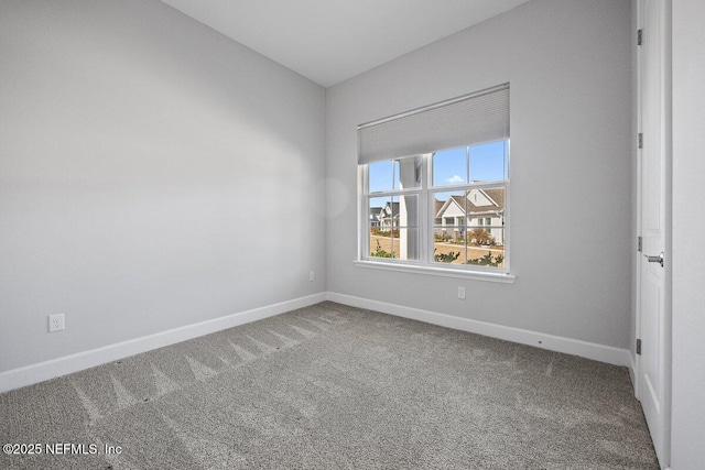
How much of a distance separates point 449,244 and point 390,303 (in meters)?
0.98

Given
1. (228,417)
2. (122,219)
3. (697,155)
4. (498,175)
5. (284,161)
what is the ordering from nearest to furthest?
(697,155)
(228,417)
(122,219)
(498,175)
(284,161)

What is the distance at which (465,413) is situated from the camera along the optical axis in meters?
1.67

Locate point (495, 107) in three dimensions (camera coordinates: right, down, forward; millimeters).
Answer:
(1331, -1192, 2793)

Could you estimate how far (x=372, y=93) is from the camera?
144 inches

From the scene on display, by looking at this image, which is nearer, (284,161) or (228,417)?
(228,417)

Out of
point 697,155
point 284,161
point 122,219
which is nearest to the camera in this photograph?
point 697,155

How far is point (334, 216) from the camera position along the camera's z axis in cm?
409

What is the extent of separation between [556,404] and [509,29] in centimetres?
297

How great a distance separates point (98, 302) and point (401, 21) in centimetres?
351

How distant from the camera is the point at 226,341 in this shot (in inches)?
107

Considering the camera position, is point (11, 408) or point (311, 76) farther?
point (311, 76)

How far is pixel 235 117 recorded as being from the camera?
3.12 m

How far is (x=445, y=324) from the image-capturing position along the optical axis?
3084 millimetres

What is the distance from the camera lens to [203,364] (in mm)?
2260

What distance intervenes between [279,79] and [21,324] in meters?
3.18

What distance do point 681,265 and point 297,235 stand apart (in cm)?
331

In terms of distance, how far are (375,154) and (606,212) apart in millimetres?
2332

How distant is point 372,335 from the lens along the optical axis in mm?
2867

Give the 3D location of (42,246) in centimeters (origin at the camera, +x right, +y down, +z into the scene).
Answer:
(-211, 8, 204)

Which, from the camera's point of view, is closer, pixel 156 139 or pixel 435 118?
pixel 156 139

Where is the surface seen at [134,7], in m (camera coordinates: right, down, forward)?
(-1.76, -1.85, 2.42)

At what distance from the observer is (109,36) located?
230cm
